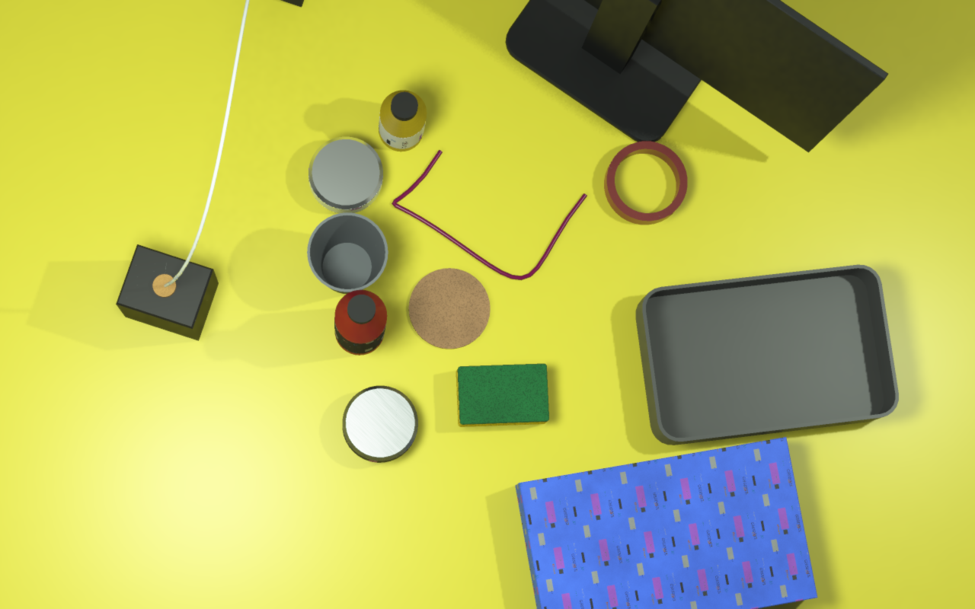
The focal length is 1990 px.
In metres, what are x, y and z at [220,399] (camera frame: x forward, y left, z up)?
(2.251, 0.302, -0.107)

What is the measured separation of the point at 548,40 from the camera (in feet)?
7.653

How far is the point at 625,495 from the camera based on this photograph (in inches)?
87.32

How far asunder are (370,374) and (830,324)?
1.763ft

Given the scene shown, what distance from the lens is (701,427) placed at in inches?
89.95

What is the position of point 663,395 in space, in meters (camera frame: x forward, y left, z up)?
(2.287, -0.203, -0.105)

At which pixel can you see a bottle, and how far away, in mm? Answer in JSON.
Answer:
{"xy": [402, 120], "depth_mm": 2209}

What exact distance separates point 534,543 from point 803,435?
0.346 m

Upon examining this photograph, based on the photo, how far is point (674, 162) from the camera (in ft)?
7.571

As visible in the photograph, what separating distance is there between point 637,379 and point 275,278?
17.01 inches

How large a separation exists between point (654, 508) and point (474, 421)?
0.223m

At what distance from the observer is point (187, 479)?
2235 millimetres

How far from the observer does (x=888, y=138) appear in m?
2.357

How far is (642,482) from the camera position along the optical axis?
222.2cm

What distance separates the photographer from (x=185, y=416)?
7.366 feet
